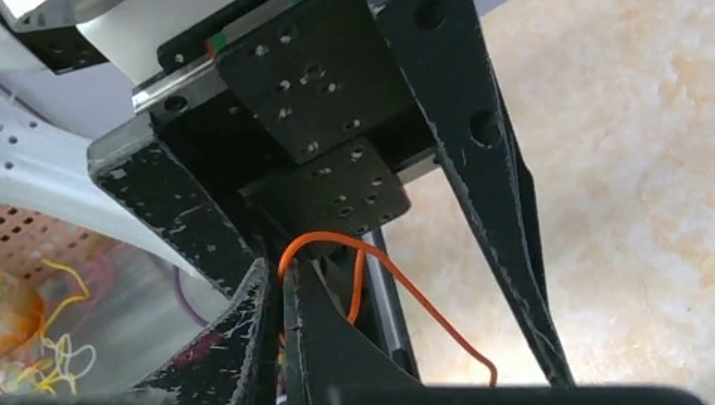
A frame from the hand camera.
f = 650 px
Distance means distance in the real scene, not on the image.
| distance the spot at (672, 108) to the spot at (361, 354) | 46.8 cm |
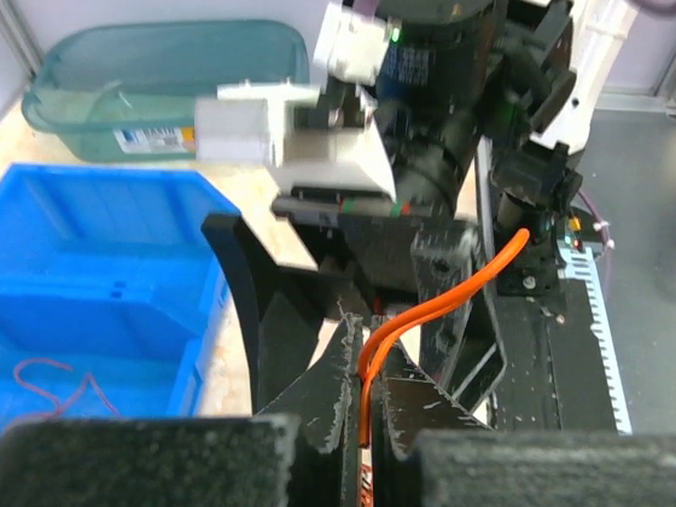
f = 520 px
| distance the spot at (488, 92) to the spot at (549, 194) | 25.9 cm |
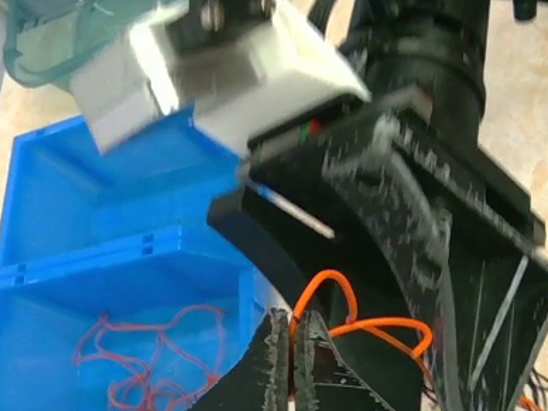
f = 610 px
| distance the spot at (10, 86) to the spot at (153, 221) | 36.8 cm |
